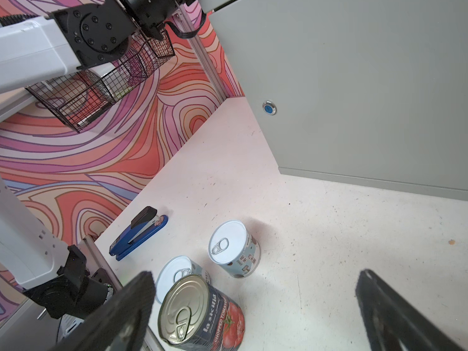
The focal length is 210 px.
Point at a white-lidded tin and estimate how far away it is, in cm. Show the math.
Location: (234, 251)
Endpoints: (215, 229), (254, 269)
Size in the image = √((254 - 215)² + (269 - 229)²) = 56 px
True size ≈ 9.4 cm
Distance = focal length · true size / size in the image = 210 · 9.4 / 56 = 35.2 cm
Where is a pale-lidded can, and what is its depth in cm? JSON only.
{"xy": [201, 318], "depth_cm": 25.1}
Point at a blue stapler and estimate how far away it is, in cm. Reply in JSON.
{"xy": [146, 223], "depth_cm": 53.8}
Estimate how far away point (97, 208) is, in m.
0.70
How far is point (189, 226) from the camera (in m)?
0.52
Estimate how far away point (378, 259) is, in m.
0.31
